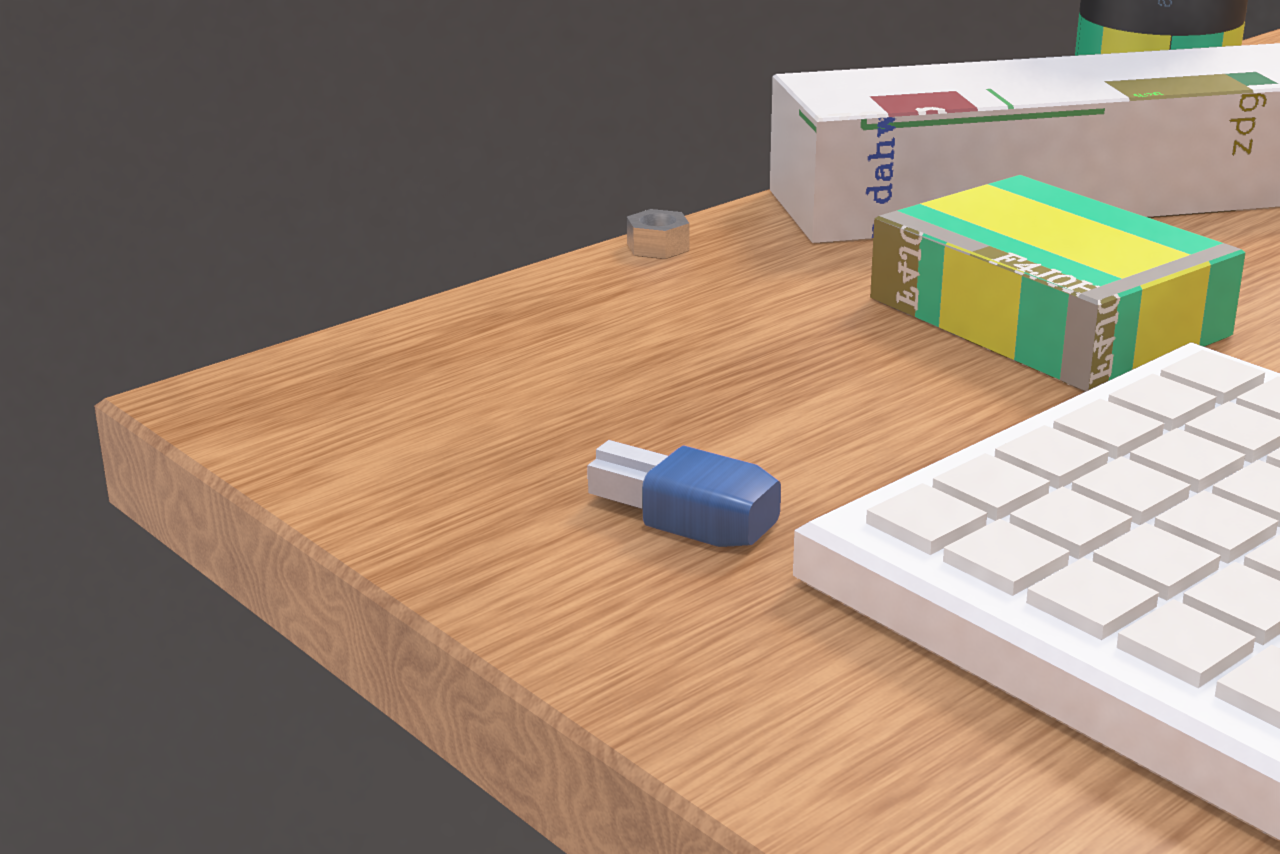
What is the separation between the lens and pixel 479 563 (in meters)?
0.360

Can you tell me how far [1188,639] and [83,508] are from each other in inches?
24.62

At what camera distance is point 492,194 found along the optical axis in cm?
92.4

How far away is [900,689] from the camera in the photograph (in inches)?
12.60

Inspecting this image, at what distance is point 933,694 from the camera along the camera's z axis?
0.319m

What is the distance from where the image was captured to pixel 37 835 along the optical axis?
868mm

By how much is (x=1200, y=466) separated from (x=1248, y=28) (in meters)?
3.364

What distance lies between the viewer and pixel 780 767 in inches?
11.82

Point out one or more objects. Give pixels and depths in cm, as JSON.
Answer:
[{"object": "nut", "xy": [658, 233], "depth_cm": 50.4}]

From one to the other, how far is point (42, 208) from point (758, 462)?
470mm

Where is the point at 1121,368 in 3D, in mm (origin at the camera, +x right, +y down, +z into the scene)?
(114, -14, 431)

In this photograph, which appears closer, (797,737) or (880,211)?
(797,737)

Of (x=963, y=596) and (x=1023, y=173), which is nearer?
(x=963, y=596)

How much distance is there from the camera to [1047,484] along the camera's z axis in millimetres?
353

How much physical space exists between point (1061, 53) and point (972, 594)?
95.7 centimetres

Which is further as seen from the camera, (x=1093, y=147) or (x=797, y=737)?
(x=1093, y=147)

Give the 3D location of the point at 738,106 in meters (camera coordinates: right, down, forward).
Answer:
(0.055, -0.180, 1.022)

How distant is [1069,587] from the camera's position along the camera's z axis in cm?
31.8
